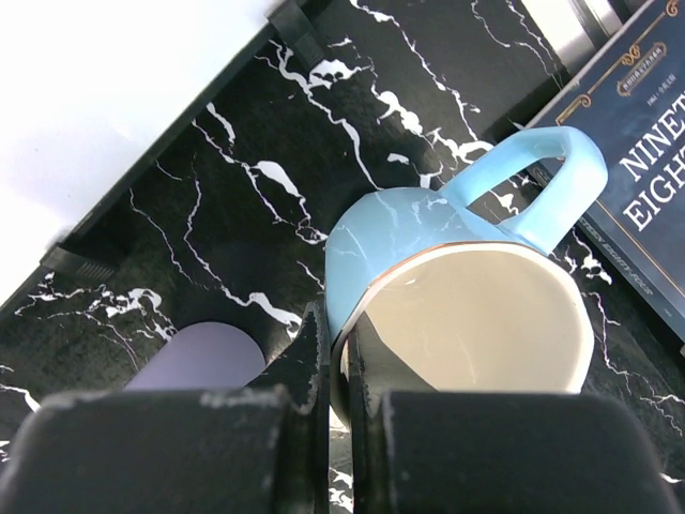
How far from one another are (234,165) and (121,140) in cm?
5.4

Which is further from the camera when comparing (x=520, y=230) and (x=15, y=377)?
(x=15, y=377)

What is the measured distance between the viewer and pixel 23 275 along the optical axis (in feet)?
0.63

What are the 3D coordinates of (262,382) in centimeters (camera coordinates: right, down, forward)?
(-1.6, 2.4, 8.2)

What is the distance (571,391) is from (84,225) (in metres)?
0.21

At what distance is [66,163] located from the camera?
0.17 metres

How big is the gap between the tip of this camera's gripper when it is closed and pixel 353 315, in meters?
0.04

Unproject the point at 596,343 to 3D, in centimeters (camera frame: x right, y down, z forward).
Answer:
(16.4, 5.4, 27.3)

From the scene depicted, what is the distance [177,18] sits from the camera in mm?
160

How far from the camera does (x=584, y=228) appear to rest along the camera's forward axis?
0.22 metres

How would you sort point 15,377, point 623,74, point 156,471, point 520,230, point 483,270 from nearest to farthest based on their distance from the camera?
point 156,471 → point 520,230 → point 483,270 → point 623,74 → point 15,377

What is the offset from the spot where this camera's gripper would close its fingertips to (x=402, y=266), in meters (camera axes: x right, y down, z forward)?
(0.016, -0.018, -0.044)

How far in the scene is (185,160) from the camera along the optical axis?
213 millimetres

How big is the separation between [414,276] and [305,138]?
9.5 centimetres

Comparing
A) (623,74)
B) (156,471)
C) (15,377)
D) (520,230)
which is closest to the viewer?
(156,471)

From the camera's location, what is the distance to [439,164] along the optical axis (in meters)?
0.23

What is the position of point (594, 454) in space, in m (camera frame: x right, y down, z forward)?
(0.018, 0.014, 0.031)

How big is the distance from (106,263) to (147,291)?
0.03 meters

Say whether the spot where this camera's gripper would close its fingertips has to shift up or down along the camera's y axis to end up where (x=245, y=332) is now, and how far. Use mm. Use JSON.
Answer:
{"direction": "down", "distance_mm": 22}

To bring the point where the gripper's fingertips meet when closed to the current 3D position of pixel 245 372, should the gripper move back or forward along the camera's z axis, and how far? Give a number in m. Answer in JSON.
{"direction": "forward", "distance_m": 0.063}

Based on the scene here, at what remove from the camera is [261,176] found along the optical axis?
0.719ft

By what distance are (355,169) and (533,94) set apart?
103 mm

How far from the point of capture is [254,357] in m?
0.23

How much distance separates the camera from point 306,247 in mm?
233

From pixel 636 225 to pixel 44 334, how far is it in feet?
1.05

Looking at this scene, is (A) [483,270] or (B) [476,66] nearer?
(A) [483,270]
